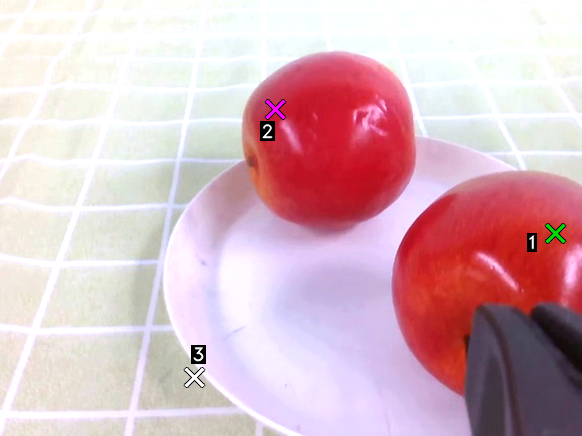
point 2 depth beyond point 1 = 7.0 cm
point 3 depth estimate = 24.7 cm
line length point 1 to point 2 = 11.9 cm
